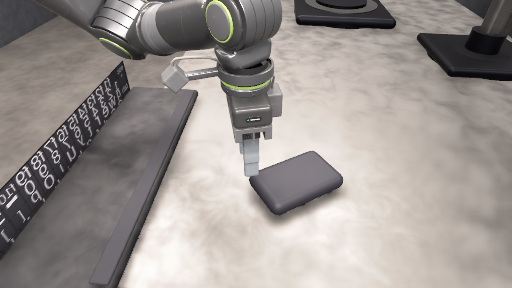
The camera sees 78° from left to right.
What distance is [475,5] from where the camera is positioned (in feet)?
11.373

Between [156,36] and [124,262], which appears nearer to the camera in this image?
[124,262]

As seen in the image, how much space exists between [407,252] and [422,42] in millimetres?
812

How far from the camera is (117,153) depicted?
1.849ft

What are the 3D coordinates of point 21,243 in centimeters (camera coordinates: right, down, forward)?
(-30.8, 13.1, 41.9)

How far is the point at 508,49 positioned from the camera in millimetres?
955

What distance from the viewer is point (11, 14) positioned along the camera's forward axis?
2859 mm

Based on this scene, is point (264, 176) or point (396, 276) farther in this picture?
point (264, 176)

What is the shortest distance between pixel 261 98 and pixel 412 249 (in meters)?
0.299

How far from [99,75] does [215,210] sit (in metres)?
2.307

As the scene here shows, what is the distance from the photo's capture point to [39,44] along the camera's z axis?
2.849 m

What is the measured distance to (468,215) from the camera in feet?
1.622

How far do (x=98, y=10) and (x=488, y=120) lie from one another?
2.639 ft

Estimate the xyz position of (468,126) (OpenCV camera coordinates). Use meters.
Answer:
(0.455, -0.037, 0.683)

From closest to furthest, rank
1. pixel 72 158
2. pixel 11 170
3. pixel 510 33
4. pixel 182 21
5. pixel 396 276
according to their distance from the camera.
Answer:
pixel 182 21, pixel 396 276, pixel 72 158, pixel 11 170, pixel 510 33

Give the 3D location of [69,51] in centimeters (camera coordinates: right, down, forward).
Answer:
(-160.2, -79.5, 274.4)

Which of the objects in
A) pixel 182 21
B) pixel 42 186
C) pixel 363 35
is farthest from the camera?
pixel 363 35

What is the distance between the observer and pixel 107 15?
0.502m

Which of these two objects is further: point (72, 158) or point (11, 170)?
point (11, 170)

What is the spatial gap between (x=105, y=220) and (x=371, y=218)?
39.0 centimetres

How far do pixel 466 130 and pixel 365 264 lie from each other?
42.9 centimetres

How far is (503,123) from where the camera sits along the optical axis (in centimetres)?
69.5

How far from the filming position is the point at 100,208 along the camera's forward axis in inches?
18.40
